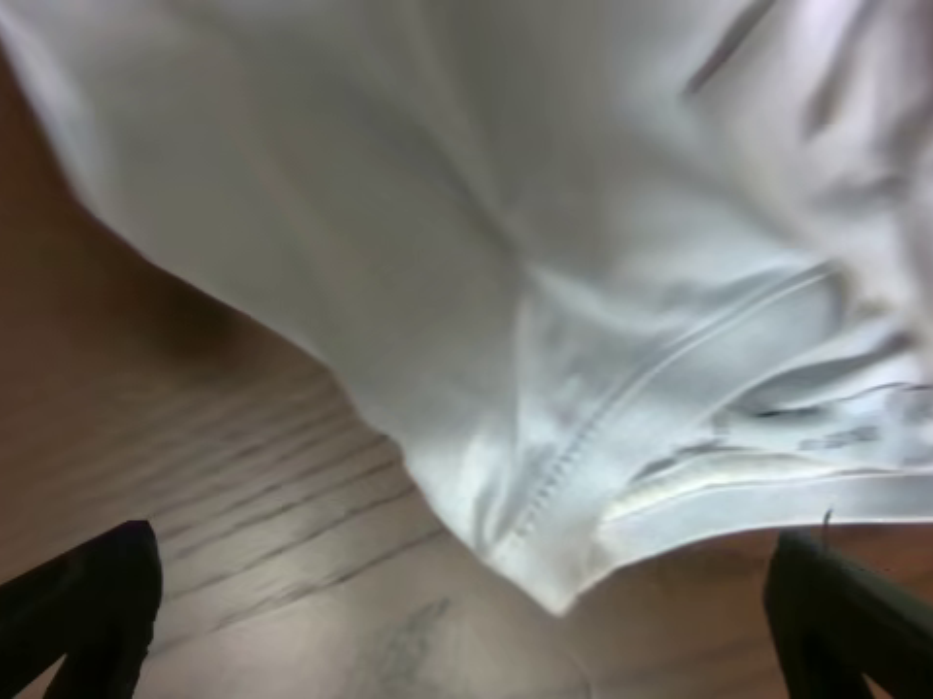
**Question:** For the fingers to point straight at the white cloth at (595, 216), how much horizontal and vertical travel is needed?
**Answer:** 29 mm to the right and 39 mm up, then it's aligned.

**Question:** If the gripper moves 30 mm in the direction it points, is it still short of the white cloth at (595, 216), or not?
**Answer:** yes

